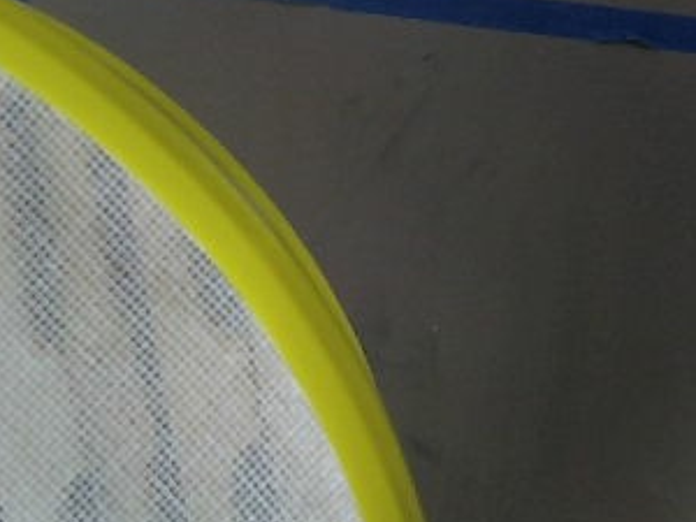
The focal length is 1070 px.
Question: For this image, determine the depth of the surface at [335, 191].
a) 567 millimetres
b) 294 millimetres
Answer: b) 294 millimetres

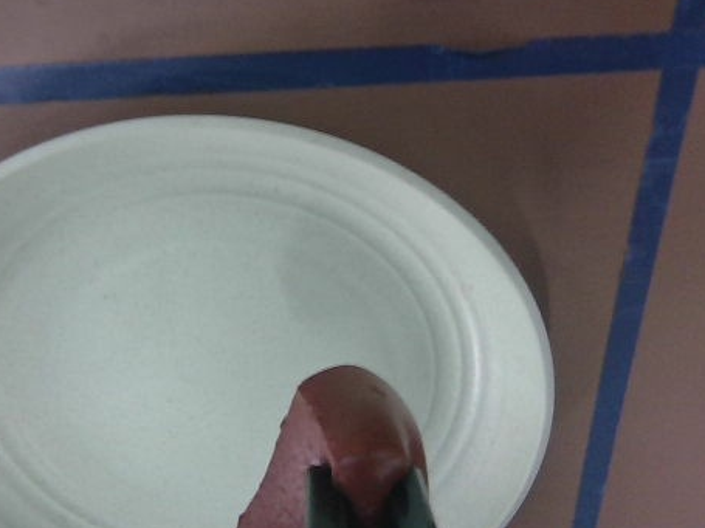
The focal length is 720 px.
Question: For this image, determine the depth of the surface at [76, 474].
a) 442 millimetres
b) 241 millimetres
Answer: b) 241 millimetres

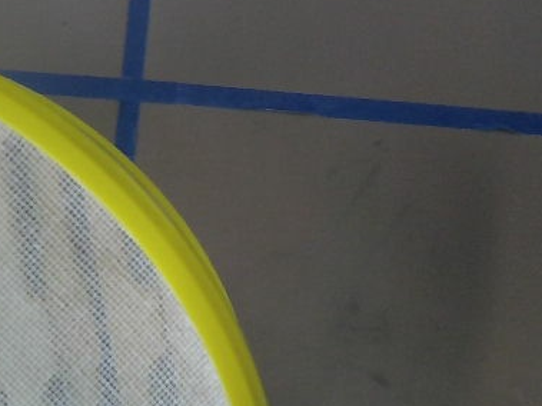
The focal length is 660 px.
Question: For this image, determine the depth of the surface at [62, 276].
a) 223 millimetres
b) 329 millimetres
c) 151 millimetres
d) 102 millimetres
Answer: c) 151 millimetres

